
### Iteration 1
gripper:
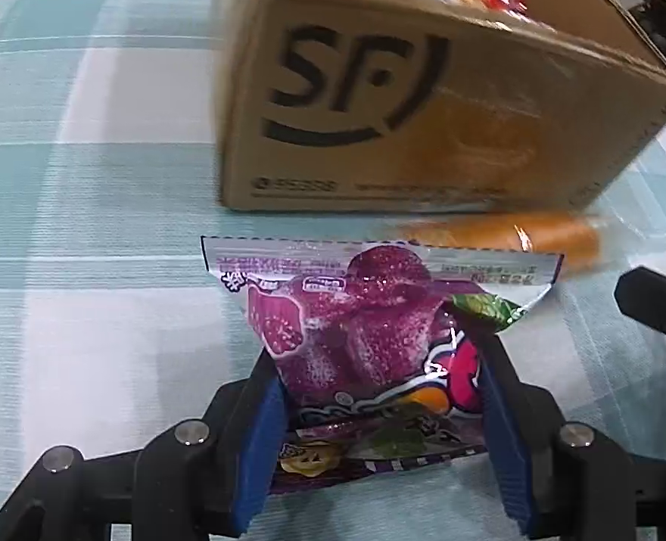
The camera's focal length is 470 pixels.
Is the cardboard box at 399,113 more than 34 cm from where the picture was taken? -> no
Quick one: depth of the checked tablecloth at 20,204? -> 16.0 cm

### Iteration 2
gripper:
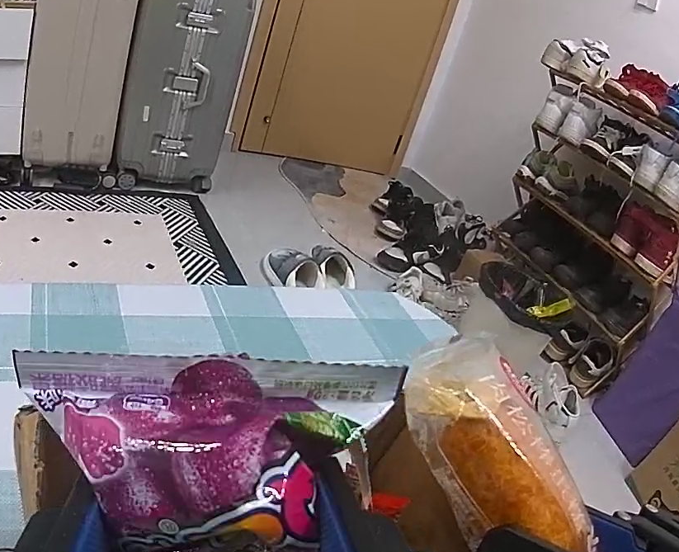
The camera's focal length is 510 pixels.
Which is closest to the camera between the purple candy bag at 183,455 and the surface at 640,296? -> the purple candy bag at 183,455
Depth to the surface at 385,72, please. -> 227.6 cm
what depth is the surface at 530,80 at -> 197.1 cm
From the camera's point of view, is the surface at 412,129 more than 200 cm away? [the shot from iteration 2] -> yes
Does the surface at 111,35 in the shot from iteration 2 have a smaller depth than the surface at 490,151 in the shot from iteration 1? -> no
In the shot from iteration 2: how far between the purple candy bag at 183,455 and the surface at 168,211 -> 149.3 cm
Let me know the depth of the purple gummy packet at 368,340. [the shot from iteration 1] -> 10.1 cm
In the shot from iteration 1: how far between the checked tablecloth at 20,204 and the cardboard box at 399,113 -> 15.5 cm
